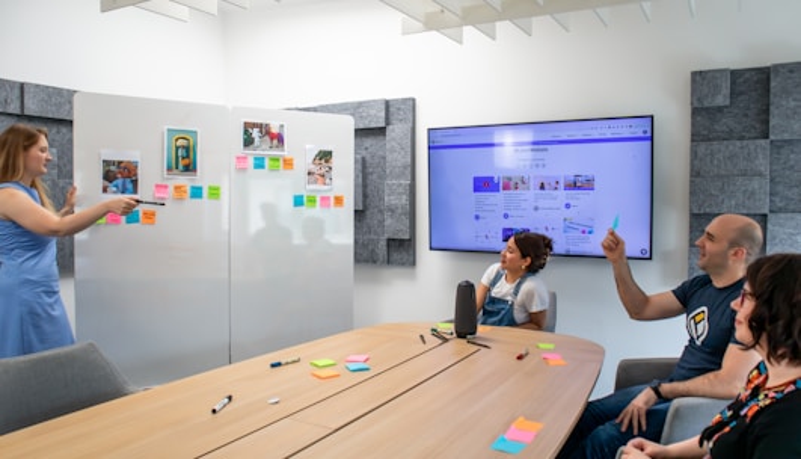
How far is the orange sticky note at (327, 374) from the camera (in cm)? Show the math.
Edges: (312, 375), (339, 373)
Actual size across the view ≈ 9.7 cm
Size in the image = sqrt((339 - 312)^2 + (375 - 373)^2) = 27 px
Focal length ≈ 580 px
Depth = focal length * actual size / size in the image = 580 * 9.7 / 27 = 208.4 cm
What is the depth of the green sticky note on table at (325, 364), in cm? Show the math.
Edges: (310, 364), (336, 362)
Actual size across the view ≈ 9.8 cm
Size in the image = sqrt((336 - 310)^2 + (364 - 362)^2) = 26 px
Depth = focal length * actual size / size in the image = 580 * 9.8 / 26 = 218.6 cm
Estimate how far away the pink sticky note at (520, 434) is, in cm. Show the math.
Edges: (505, 432), (534, 438)
Actual size across the view ≈ 7.8 cm
Size in the image = sqrt((534 - 505)^2 + (438 - 432)^2) = 30 px
Depth = focal length * actual size / size in the image = 580 * 7.8 / 30 = 150.8 cm
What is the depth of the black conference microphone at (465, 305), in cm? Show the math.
Edges: (466, 280), (465, 338)
Actual size across the view ≈ 26.3 cm
Size in the image = sqrt((466 - 465)^2 + (338 - 280)^2) = 58 px
Depth = focal length * actual size / size in the image = 580 * 26.3 / 58 = 263.0 cm
